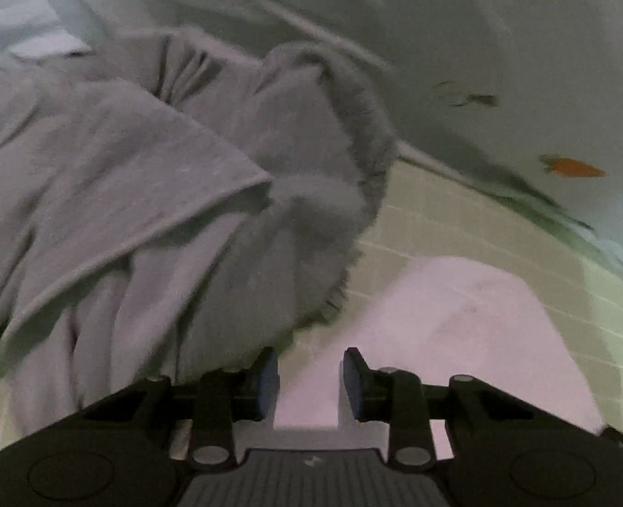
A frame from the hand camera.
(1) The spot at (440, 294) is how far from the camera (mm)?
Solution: 261
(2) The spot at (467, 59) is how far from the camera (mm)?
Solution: 223
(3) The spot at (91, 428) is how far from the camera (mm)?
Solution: 58
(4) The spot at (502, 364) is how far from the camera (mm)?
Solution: 239
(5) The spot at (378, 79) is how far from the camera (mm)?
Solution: 273
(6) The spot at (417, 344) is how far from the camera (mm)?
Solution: 231
